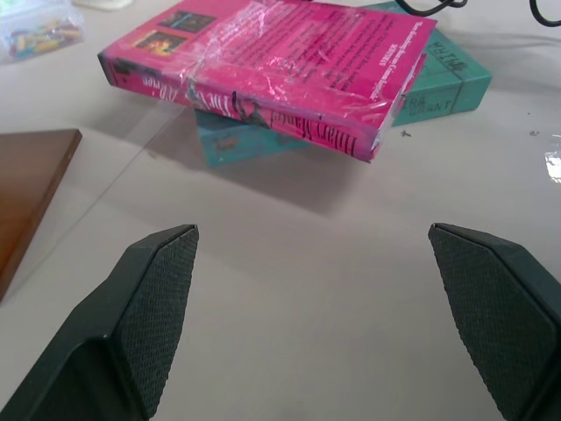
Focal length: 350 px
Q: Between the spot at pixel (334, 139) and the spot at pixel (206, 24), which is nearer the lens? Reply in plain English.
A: When the spot at pixel (206, 24) and the spot at pixel (334, 139) are compared by distance to the camera, the closer is the spot at pixel (334, 139).
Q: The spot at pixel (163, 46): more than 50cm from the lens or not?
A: No
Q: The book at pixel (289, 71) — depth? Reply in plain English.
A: The camera's distance to the book at pixel (289, 71) comes out to 24.6cm.
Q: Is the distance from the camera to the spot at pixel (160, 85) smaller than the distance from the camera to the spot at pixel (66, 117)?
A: Yes
